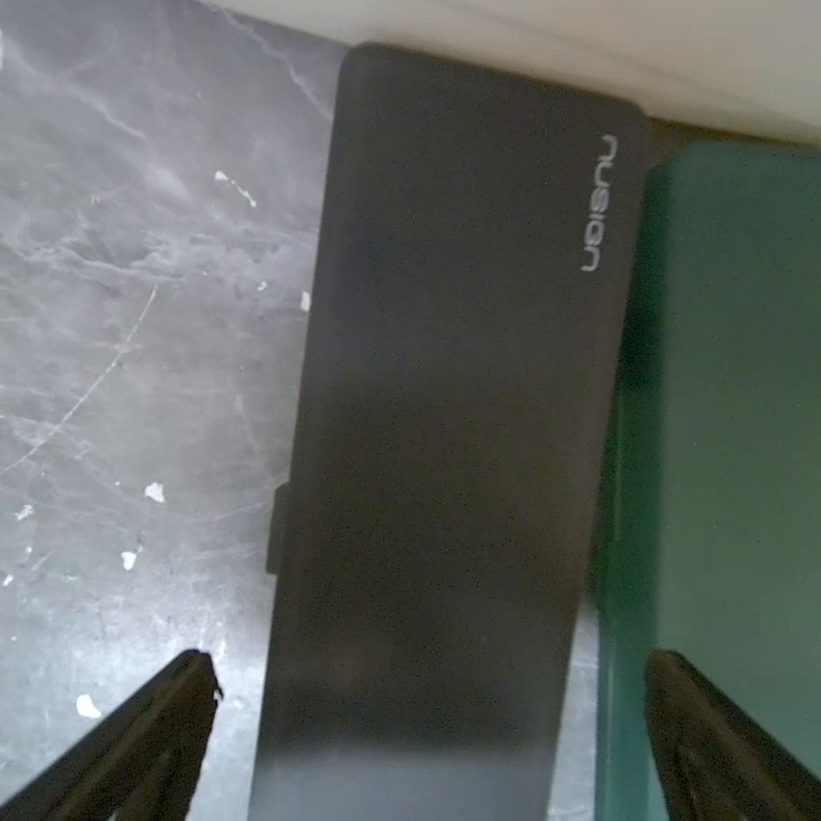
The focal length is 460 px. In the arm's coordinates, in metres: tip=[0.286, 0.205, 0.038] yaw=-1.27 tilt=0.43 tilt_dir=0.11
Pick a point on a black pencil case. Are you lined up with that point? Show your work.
Black pencil case: pixel (455, 425)
Going straight down, the gripper lands at: (416, 646)
Error right in the picture ≈ 0.009 m
Error up in the picture ≈ 0.047 m
Picture right, in the arm's axes = (cos(yaw), sin(yaw)) = (cos(-1.27), sin(-1.27)) = (0.296, -0.955)
Picture up, in the arm's axes = (-sin(yaw), cos(yaw)) = (0.955, 0.296)
Move = error right × picture right + error up × picture up = 0.009 × (0.296, -0.955) + 0.047 × (0.955, 0.296) = (0.048, 0.005) m
Goal = tip + move = (0.286, 0.205) + (0.048, 0.005) = (0.334, 0.210) m
Distance to move = √(0.048² + 0.005²) = 0.048 m
Lined up (within 0.02 m)? 0.048 ≥ 0.02, so no
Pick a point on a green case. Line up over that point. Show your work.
Green case: pixel (774, 462)
Going straight down, the gripper lands at: (416, 646)
Error right in the picture ≈ 0.087 m
Error up in the picture ≈ 0.039 m
Picture right, in the arm's axes = (cos(yaw), sin(yaw)) = (cos(-1.27), sin(-1.27)) = (0.296, -0.955)
Picture up, in the arm's axes = (-sin(yaw), cos(yaw)) = (0.955, 0.296)
Move = error right × picture right + error up × picture up = 0.087 × (0.296, -0.955) + 0.039 × (0.955, 0.296) = (0.063, -0.072) m
Goal = tip + move = (0.286, 0.205) + (0.063, -0.072) = (0.349, 0.133) m
Distance to move = √(0.063² + (-0.072)²) = 0.096 m
Lined up to begin with (within 0.02 m)? 0.096 ≥ 0.02, so no
